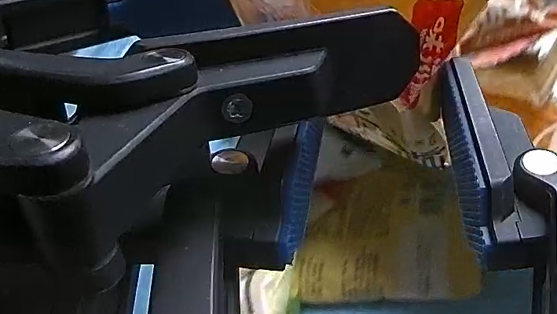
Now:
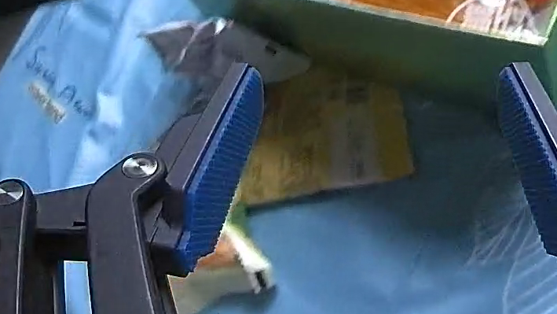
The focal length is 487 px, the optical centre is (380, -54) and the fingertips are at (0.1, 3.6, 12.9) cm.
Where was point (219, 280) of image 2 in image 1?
out of view
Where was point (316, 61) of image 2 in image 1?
[390, 164]
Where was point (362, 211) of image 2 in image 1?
out of view
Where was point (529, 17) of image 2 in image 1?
out of view
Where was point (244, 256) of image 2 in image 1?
out of view
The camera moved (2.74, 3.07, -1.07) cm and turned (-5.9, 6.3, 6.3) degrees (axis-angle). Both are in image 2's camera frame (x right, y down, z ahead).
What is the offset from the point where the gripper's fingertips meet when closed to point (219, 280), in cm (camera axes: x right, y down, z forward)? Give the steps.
Match in image 1: out of view, so can't triangulate
Depth by eye ≈ 18.7 cm
Right of the camera ≈ -7.9 cm
Down from the camera ≈ 16.3 cm
From the fingertips = (right, down, depth) - fingertips = (-7.9, 16.3, 18.7) - (0.1, 3.6, 12.9) = (-8.0, 12.7, 5.8) cm
Between the fingers? no
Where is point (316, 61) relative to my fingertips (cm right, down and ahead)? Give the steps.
Match in image 1: (390, 164)
Lens distortion: too large to triangulate
Depth by eye ≈ 29.2 cm
Right of the camera ≈ -3.9 cm
Down from the camera ≈ 7.1 cm
From the fingertips = (right, down, depth) - fingertips = (-3.9, 7.1, 29.2) - (0.1, 3.6, 12.9) = (-4.0, 3.5, 16.3) cm
Between the fingers? no
